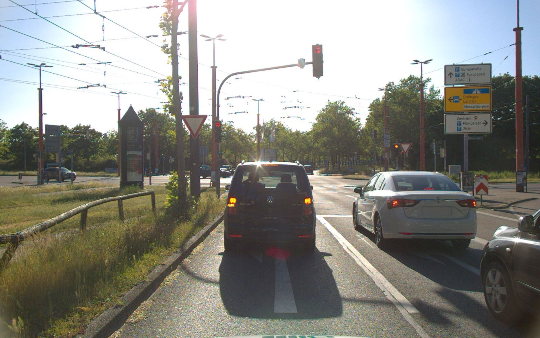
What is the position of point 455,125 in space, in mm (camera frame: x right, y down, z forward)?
(8955, -1907, 22411)

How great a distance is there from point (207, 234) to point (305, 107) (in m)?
32.0

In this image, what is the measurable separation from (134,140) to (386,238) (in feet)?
79.1

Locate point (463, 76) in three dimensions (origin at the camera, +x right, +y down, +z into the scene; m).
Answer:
(9.27, -4.19, 22.32)

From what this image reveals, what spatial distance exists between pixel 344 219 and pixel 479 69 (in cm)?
1296

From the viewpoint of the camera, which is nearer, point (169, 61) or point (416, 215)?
point (416, 215)

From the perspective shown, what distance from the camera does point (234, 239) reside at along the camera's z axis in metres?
8.20

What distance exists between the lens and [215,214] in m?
13.5

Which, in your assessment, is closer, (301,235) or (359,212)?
(301,235)

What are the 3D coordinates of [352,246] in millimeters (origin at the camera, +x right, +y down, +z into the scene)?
(1552, 1508, 9038)

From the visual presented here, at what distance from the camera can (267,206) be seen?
26.2 ft

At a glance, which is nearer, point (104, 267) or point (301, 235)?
point (104, 267)

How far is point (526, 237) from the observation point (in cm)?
446

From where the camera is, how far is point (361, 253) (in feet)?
27.0

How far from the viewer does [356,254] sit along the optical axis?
26.5 feet

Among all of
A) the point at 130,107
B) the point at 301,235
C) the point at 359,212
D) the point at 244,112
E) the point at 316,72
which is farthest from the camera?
the point at 244,112

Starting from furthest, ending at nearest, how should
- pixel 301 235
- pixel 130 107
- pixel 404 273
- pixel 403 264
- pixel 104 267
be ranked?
pixel 130 107 > pixel 301 235 > pixel 403 264 > pixel 404 273 > pixel 104 267

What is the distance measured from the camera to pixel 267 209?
26.2 ft

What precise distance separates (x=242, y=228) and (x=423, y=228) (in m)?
3.21

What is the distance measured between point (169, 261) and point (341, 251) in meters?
3.32

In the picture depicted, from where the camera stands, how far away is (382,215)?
8.87 m

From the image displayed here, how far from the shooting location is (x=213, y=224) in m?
11.2

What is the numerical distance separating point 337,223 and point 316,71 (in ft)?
21.1
